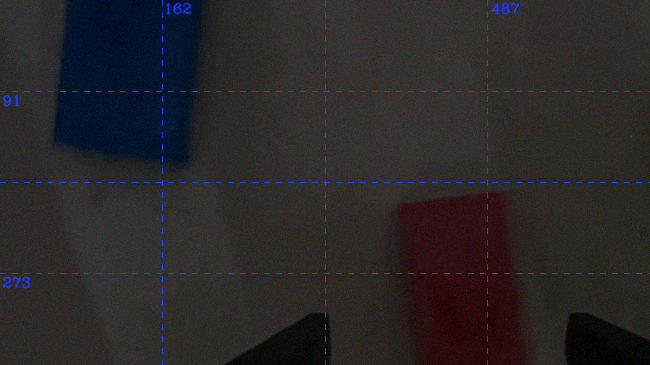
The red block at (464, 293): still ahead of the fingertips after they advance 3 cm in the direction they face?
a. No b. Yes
b
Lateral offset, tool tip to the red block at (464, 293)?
Right 0.9 cm.
